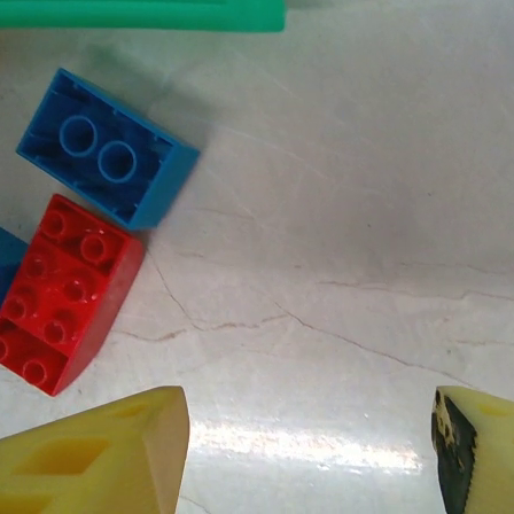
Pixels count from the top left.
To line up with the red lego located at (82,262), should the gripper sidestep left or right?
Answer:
left
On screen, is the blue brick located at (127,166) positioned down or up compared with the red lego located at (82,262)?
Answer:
up
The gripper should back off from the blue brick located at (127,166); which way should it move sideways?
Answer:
right
